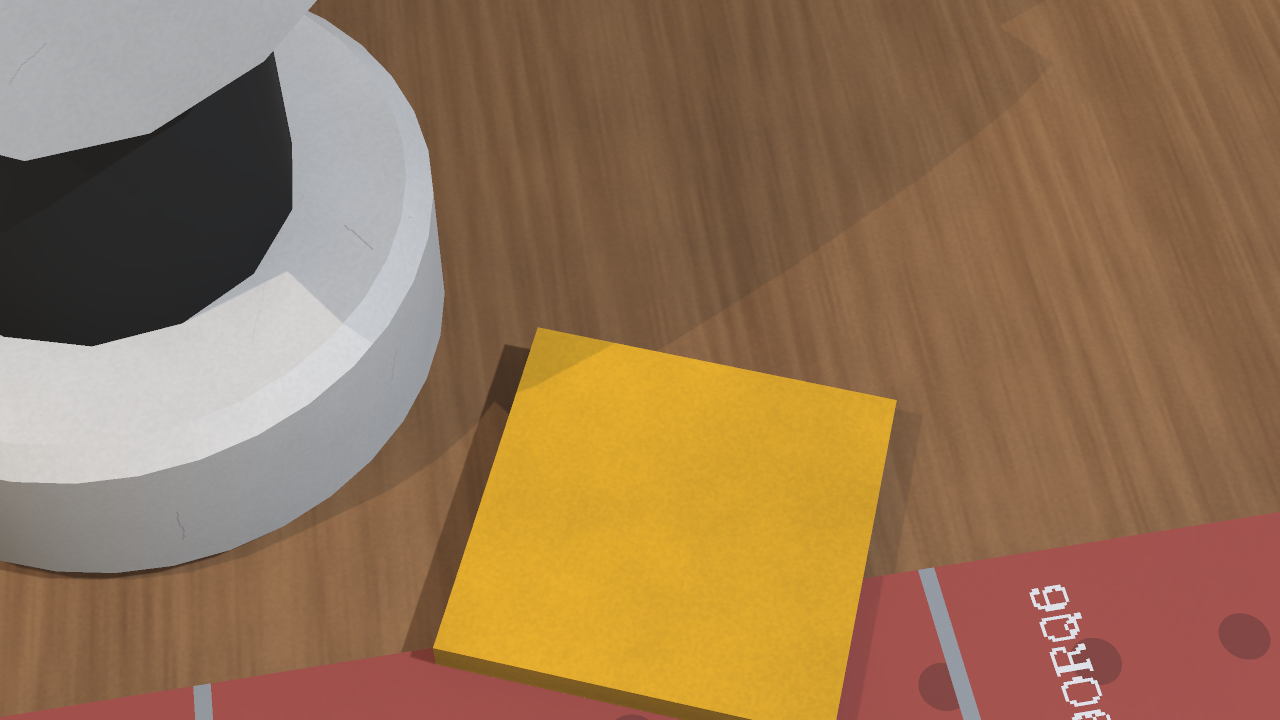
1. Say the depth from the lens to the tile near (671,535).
roughly 29.6 centimeters
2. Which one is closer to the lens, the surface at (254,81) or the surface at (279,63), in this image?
the surface at (254,81)
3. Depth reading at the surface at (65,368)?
roughly 28.0 centimeters
